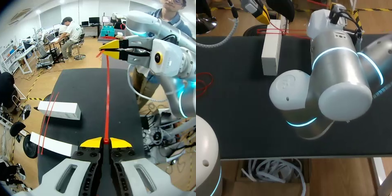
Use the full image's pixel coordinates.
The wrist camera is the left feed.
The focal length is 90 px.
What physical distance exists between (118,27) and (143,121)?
368.3 centimetres

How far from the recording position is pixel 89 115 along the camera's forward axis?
0.549 metres

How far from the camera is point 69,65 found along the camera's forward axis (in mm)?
2249

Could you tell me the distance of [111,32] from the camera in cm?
137.0

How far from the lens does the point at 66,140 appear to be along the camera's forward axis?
0.452 m

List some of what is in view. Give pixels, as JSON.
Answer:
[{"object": "thin red tape", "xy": [107, 94]}]

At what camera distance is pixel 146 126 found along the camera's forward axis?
42.53 inches

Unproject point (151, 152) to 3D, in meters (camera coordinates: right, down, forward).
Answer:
(0.708, 0.749, 0.839)

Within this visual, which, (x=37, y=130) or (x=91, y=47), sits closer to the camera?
(x=37, y=130)

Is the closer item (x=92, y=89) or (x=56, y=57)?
(x=92, y=89)

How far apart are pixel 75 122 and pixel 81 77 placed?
1.371ft

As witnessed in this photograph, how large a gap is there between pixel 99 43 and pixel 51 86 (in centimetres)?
272.7

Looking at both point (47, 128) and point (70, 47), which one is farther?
point (70, 47)

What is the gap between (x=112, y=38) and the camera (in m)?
1.421

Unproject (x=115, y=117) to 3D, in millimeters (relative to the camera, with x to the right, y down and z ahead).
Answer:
(109, 124, 534)

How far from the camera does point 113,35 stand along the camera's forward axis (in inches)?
55.67

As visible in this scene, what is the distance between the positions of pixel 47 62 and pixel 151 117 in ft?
9.645

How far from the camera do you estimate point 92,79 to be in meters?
0.735
